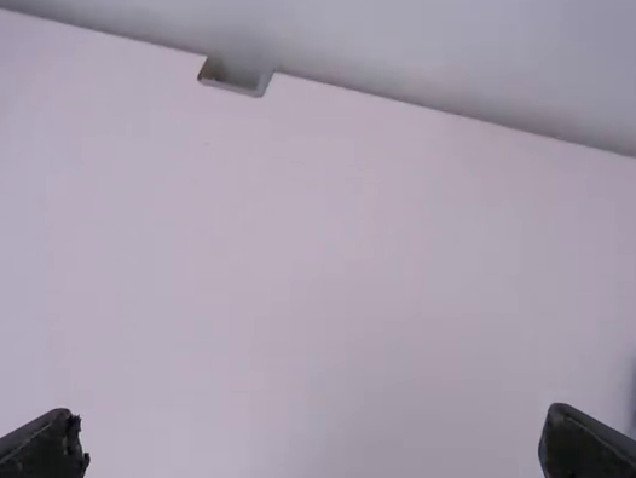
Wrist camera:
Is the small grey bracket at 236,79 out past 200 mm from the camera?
Yes.
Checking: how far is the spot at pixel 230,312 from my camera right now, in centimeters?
34.2 cm.
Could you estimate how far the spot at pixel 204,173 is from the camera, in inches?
15.4 in.
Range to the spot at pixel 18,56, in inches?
17.6 in.
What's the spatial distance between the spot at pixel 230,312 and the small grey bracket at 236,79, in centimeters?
22.4 cm.
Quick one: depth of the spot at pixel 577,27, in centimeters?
33.0 cm.
